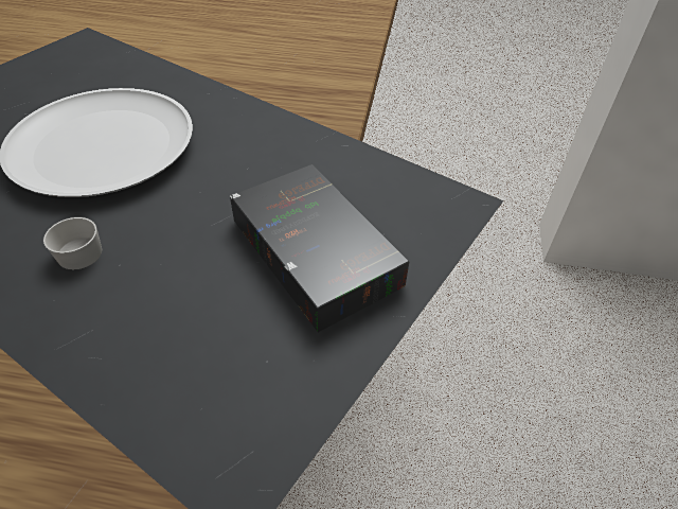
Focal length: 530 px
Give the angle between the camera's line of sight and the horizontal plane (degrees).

~47°

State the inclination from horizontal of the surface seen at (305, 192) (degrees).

~0°

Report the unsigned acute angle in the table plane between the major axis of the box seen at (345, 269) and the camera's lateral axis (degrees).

~57°

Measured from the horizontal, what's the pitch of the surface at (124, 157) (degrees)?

~0°

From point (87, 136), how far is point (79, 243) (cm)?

~17.8 centimetres

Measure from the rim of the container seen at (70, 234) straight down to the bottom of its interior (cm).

~2.3 centimetres

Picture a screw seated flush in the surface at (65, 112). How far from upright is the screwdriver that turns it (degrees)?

~23°

